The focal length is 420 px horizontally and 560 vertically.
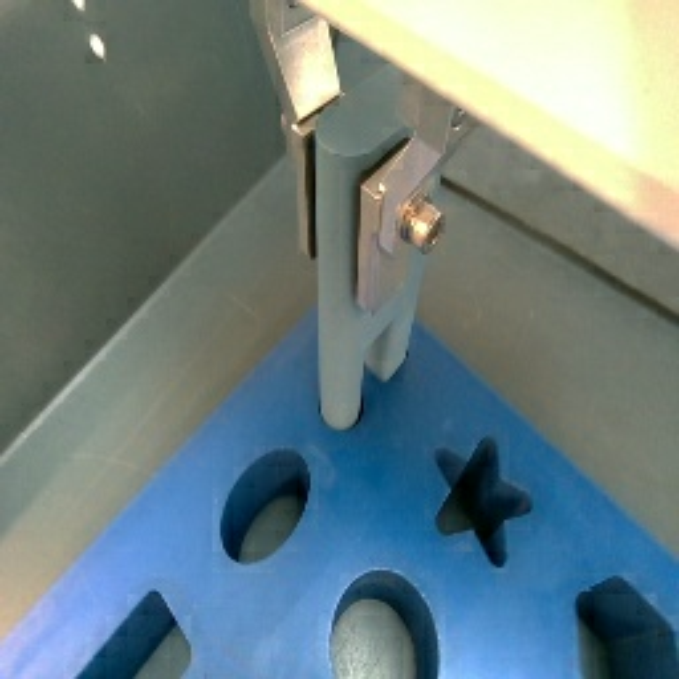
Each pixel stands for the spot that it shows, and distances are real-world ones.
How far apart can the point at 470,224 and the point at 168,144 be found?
9.15 inches

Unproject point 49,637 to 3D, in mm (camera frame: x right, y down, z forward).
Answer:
(-110, 87, 160)

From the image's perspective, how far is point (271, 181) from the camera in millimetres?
352

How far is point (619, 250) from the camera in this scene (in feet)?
0.99

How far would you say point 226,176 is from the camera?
1.057ft

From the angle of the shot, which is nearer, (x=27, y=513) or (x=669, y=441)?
(x=27, y=513)

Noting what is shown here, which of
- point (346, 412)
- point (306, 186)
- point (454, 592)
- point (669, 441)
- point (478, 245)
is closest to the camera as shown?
point (306, 186)

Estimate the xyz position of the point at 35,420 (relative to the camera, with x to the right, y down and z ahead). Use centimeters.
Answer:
(-18.1, 3.7, 25.1)

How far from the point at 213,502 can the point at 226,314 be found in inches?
5.05

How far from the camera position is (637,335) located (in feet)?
0.96

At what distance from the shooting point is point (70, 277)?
248mm

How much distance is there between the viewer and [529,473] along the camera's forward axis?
194mm

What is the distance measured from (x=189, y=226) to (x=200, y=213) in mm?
12

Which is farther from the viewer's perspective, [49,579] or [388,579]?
[49,579]

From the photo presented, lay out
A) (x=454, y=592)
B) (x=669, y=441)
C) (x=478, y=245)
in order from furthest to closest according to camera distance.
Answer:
(x=478, y=245) → (x=669, y=441) → (x=454, y=592)

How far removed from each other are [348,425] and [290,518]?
0.189 feet

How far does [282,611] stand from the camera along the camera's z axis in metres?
0.17

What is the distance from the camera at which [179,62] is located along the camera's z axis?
0.880 feet

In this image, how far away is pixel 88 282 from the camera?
257 millimetres

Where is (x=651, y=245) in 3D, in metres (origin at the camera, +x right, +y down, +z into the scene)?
(0.229, -0.051, 0.293)

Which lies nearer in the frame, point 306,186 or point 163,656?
point 306,186

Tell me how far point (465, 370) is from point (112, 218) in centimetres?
22.4

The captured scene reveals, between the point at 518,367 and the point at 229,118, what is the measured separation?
9.78 inches
